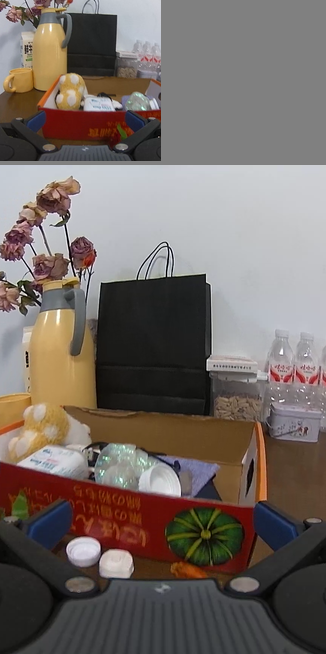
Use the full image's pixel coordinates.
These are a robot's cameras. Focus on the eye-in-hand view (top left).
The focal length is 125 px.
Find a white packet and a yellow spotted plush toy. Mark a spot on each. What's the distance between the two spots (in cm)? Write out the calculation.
White packet: at (98, 105), depth ≈ 24.1 cm
Yellow spotted plush toy: at (71, 93), depth ≈ 27.3 cm
Difference across the image ≈ 6.1 cm
Depth difference = 27.3 − 24.1 = 3.2 cm
Straight-line distance = √(difference across the image² + depth difference²) = √(6.1² + 3.2²) = 6.9 cm
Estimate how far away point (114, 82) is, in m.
0.418
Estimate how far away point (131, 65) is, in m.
0.571
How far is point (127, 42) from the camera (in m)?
0.667
